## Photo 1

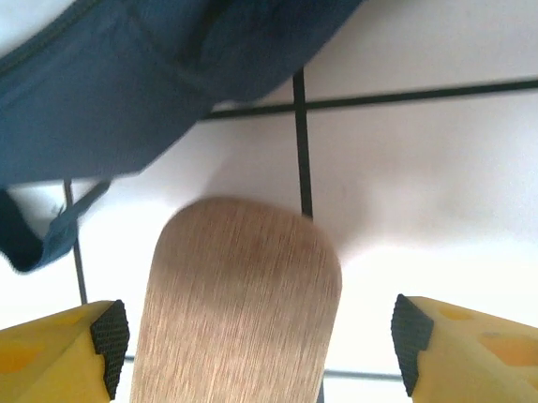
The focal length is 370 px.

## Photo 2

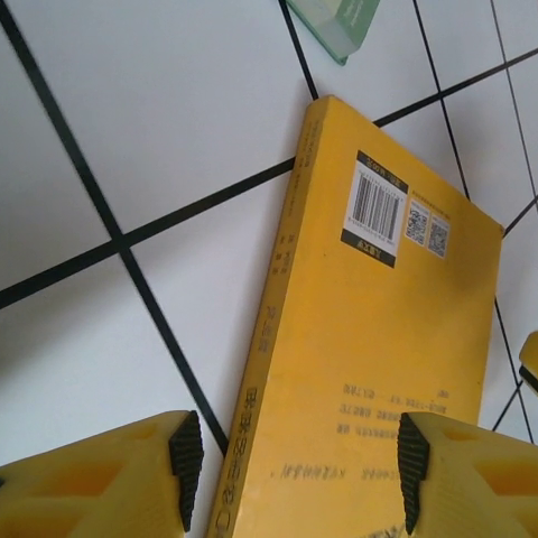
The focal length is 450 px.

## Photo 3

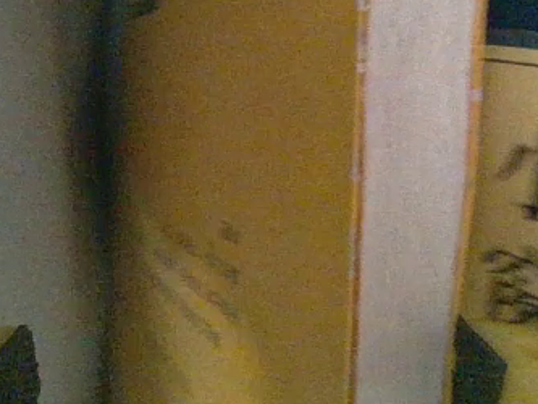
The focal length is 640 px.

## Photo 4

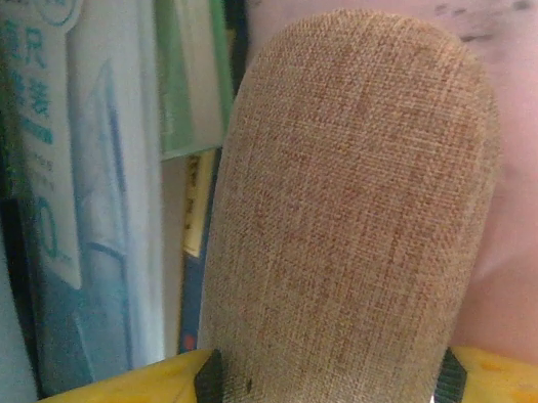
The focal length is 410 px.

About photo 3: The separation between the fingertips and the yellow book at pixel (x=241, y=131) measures 1.3 inches.
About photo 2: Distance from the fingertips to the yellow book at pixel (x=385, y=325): 3.8 inches.
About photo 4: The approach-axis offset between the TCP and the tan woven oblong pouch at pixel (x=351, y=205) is 0.2 inches.
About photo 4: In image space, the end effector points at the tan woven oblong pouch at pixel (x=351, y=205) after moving up.
